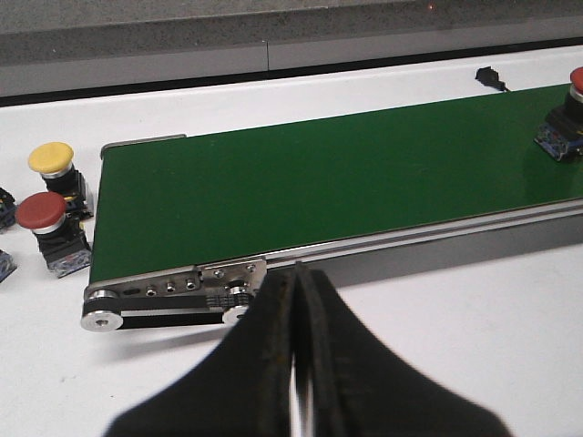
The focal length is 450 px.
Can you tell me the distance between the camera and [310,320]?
9.2cm

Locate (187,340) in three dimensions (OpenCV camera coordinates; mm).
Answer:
(-86, 116, 368)

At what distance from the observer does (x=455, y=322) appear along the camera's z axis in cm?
37.8

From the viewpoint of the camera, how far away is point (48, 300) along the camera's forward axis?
0.39m

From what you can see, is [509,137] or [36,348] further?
[509,137]

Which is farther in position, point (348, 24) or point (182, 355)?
point (348, 24)

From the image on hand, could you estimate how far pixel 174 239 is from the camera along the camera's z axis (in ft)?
1.14

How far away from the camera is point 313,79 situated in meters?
0.62

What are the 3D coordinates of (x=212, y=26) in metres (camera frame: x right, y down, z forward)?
(-0.097, -0.210, 0.550)

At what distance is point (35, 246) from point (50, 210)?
0.09 meters

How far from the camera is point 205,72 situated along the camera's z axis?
0.60 meters

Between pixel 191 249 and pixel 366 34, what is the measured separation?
40.2 cm

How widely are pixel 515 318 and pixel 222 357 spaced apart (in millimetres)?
371

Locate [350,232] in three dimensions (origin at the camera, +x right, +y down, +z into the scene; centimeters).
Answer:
(4.6, 2.7, 35.3)

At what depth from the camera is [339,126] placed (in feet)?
1.45

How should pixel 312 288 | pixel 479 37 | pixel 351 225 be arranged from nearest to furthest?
1. pixel 312 288
2. pixel 351 225
3. pixel 479 37

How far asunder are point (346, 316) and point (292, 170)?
1.022 ft

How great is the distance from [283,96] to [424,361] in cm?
37.4

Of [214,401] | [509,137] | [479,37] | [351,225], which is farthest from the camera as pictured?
[479,37]

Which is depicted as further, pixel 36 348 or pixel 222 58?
pixel 222 58

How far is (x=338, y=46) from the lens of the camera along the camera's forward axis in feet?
1.99

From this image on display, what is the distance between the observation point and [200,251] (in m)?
0.34

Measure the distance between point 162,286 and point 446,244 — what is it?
0.861ft
